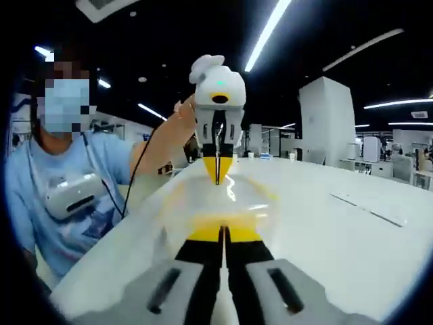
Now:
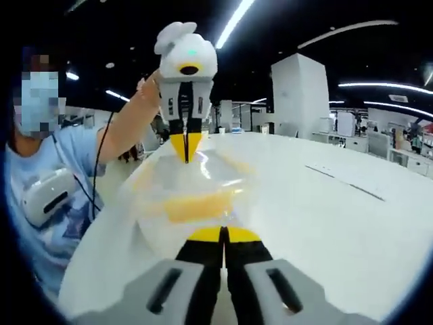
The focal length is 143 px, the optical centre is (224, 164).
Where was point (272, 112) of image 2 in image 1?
[300, 137]
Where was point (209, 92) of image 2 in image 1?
[240, 120]
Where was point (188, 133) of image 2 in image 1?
[220, 157]
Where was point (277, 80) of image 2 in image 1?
[305, 104]
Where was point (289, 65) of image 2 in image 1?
[316, 89]
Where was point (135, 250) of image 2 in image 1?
[156, 258]
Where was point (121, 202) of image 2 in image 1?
[146, 213]
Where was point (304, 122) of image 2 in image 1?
[331, 148]
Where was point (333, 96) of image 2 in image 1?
[359, 119]
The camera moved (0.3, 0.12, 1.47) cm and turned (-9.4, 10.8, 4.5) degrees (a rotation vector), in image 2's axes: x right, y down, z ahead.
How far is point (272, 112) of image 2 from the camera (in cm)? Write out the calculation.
Match in image 1: (300, 137)
Lens distortion: too large to triangulate
Depth ≈ 368.4 cm
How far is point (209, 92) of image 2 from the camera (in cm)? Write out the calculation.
Match in image 1: (240, 120)
Lens distortion: too large to triangulate
Depth ≈ 19.6 cm
